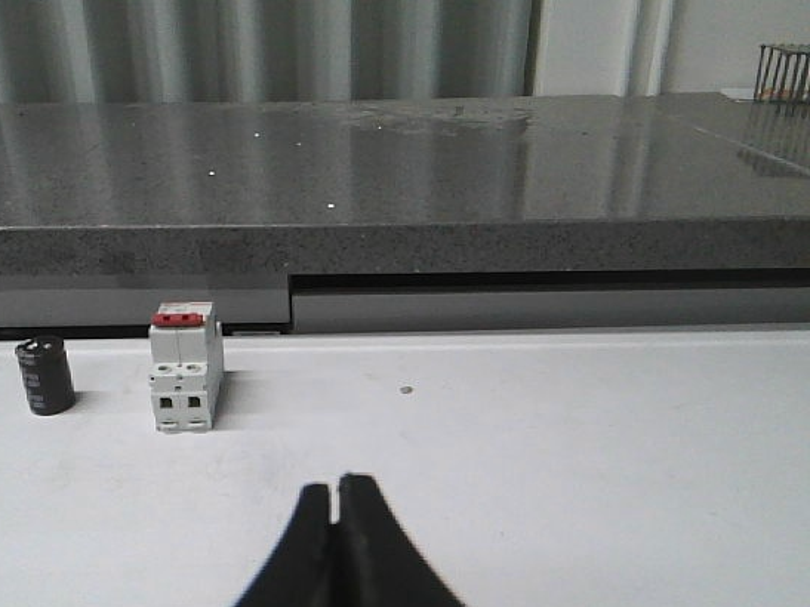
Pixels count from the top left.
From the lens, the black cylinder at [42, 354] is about 19 in away.
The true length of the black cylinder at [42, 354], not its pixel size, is 2 in.
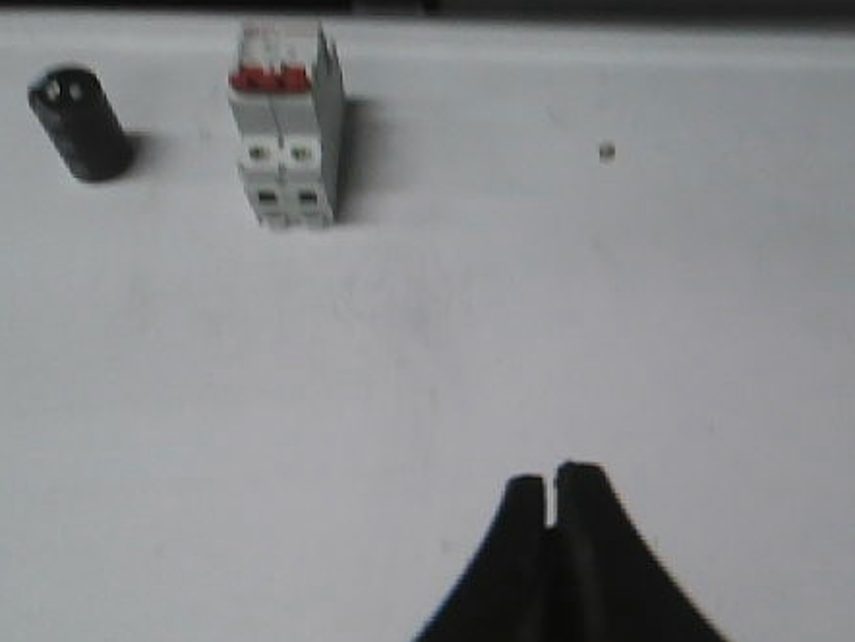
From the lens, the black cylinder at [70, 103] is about 16 in away.
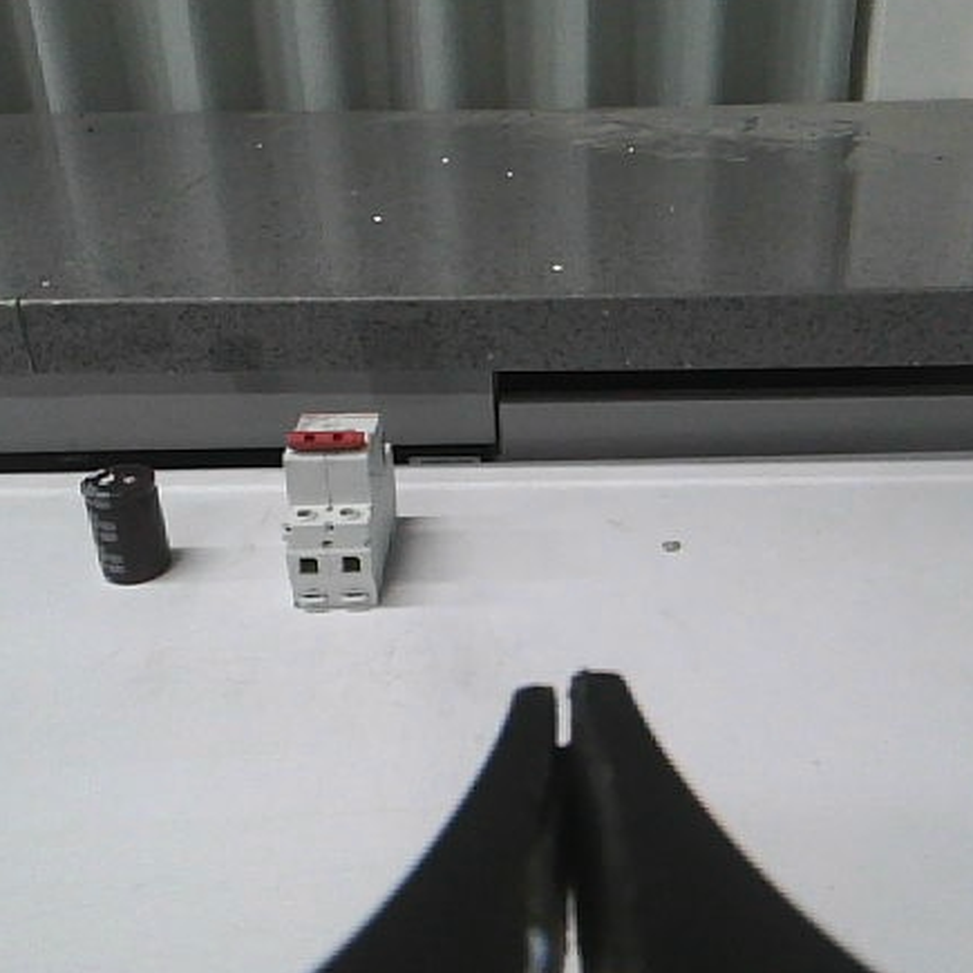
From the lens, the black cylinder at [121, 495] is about 19 in away.
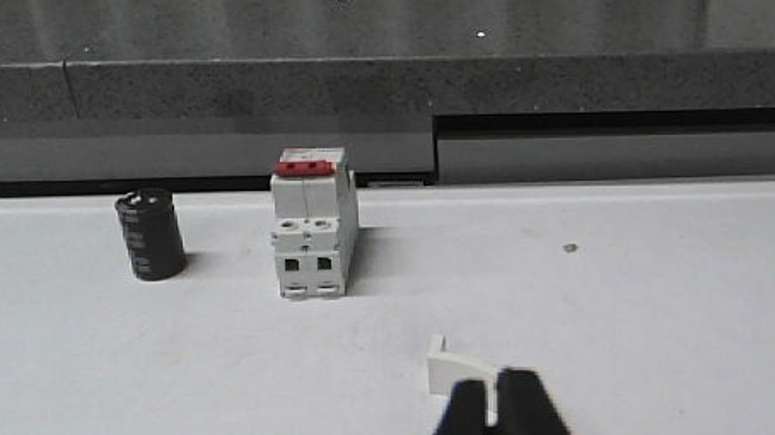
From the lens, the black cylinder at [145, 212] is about 18 in away.
